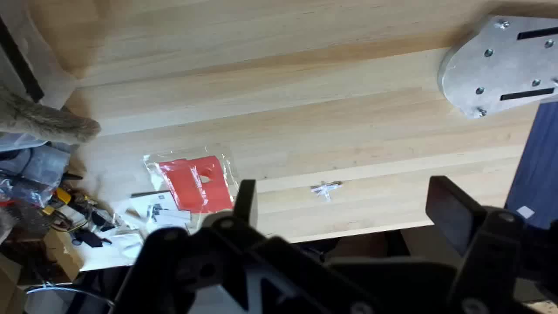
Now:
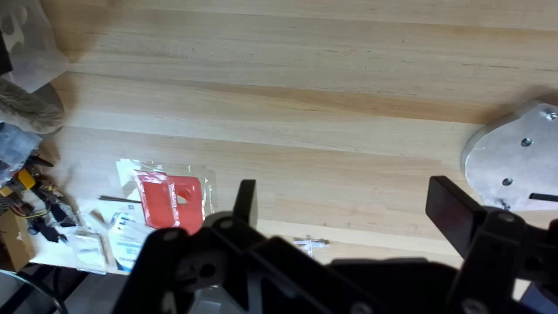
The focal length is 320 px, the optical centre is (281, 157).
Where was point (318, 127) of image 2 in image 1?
[311, 84]
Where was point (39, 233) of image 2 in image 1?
[83, 243]
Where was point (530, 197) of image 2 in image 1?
[501, 99]
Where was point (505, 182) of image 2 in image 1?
[478, 91]
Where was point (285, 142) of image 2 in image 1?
[285, 104]
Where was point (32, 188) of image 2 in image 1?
[69, 203]
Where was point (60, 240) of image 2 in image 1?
[104, 243]
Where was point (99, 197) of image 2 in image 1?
[130, 195]
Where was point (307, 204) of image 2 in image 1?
[316, 154]
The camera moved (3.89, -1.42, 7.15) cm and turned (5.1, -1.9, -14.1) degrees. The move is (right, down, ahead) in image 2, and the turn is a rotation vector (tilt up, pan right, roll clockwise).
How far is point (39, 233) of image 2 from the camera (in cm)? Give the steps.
Match in image 1: (83, 243)
Lens distortion: small
Corrected for the turn = (83, 243) rotated by (-5.1, 1.9, 14.1) degrees = (75, 222)
Parallax in x = 75 − 39 = 36 px
Pixels from centre = 75 − 281 = -206 px
Depth = (focal length × move right − pixels from centre × move ahead) ÷ parallax = (320 × 3.89 − (-206) × 7.15) ÷ 36 = (1244.8 − (-1472.9)) ÷ 36 = 2717.7 ÷ 36 = 75.5 cm
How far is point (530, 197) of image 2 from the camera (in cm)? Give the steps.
Match in image 1: (501, 99)
Lens distortion: small
Corrected for the turn = (501, 99) rotated by (-5.1, 1.9, 14.1) degrees = (520, 184)
Parallax in y = 184 − 197 = -13 px
Pixels from centre = 184 − 157 = 27 px
Depth = (focal length × move down − pixels from centre × move ahead) ÷ parallax = (320 × (-1.42) − 27 × 7.15) ÷ (-13) = (-454.4 − 193.05) ÷ (-13) = -647.45 ÷ (-13) = 49.8 cm
